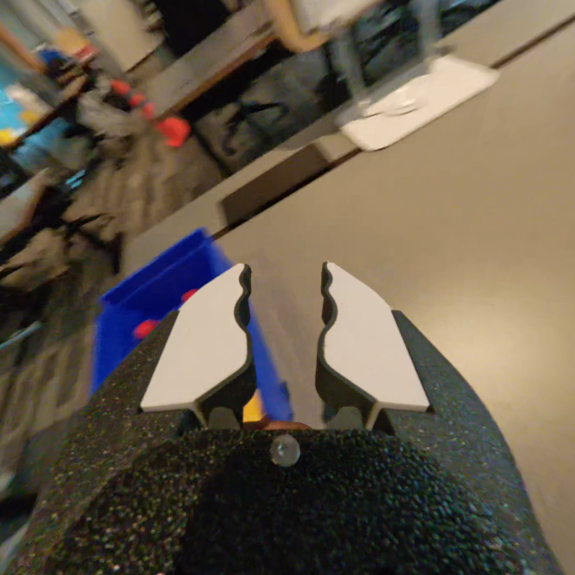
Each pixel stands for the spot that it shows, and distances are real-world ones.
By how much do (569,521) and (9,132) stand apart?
5.292m

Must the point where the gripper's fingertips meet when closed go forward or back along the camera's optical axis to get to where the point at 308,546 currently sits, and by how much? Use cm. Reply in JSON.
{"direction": "back", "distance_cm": 10.5}

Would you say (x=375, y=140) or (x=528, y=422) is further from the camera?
(x=375, y=140)

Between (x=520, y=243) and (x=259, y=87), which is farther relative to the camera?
(x=259, y=87)

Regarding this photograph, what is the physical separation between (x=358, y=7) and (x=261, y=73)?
1481mm

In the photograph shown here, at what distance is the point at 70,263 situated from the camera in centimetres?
259.9

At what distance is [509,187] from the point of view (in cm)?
31.3

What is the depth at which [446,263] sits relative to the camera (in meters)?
0.303

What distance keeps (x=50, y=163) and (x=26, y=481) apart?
4.039 meters

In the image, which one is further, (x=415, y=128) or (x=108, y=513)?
(x=415, y=128)

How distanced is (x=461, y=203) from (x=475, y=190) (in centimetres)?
2.7

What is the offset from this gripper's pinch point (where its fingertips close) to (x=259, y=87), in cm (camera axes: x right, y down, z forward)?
(-31.3, -220.2, 252.5)

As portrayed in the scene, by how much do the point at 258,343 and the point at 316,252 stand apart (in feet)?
0.571

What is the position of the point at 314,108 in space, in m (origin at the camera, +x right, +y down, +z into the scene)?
(0.231, -1.508, 2.036)

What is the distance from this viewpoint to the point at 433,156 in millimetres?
381

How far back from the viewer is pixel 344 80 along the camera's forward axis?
78.63 inches

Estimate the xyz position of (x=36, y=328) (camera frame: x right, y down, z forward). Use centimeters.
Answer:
(-233.5, 38.3, 224.6)

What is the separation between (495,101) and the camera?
1.252 feet

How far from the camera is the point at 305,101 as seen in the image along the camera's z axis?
2.148 meters

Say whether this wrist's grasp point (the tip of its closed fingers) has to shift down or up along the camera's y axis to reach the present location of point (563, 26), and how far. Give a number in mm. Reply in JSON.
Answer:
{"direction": "up", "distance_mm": 420}

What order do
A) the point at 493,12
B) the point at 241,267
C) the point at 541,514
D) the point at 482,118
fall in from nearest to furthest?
the point at 241,267
the point at 541,514
the point at 482,118
the point at 493,12

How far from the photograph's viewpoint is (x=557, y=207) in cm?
28.1

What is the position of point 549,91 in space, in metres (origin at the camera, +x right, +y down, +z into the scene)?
(0.382, -0.285, 0.351)

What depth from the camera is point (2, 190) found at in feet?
9.828

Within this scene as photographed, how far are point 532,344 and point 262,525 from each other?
1.029ft

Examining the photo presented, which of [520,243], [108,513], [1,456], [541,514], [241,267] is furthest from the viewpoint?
[1,456]

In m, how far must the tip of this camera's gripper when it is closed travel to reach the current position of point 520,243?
0.305
